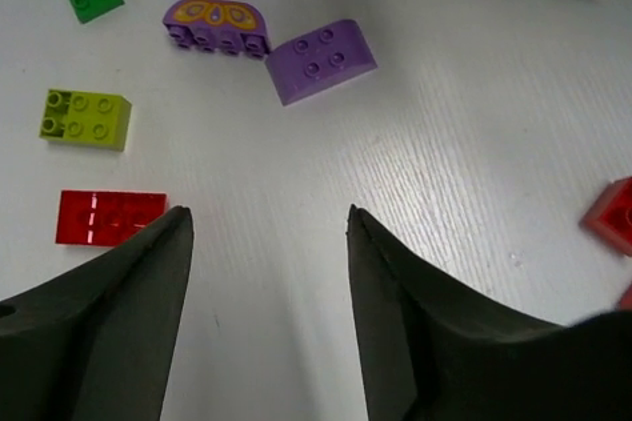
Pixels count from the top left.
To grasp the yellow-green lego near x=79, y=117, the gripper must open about 32 mm.
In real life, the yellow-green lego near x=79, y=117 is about 52 mm long.
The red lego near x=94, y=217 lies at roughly 303 mm from the camera.
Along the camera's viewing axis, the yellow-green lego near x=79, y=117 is 317 mm out.
